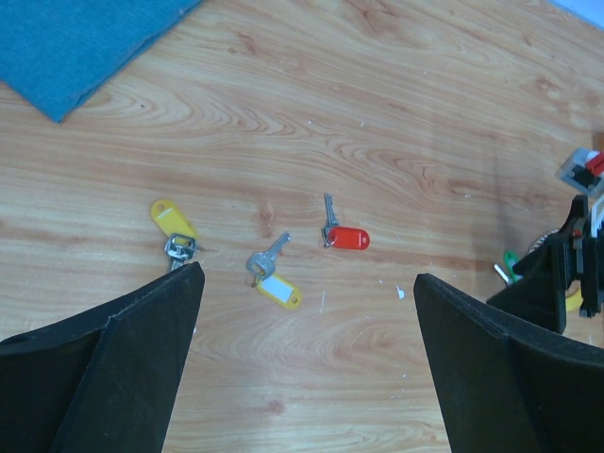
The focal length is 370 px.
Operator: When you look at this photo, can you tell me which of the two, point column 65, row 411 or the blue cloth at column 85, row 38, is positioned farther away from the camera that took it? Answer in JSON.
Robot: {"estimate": "blue cloth at column 85, row 38"}
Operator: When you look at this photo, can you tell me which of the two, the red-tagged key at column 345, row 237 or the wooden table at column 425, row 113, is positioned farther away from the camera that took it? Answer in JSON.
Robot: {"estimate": "wooden table"}
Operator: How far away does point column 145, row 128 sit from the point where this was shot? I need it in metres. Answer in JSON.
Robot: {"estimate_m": 0.321}
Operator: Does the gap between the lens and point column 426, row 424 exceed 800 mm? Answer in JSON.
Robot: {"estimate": false}
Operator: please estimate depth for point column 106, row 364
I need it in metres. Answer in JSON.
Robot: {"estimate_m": 0.081}
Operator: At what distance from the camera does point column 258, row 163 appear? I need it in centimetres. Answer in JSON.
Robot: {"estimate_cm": 35.8}
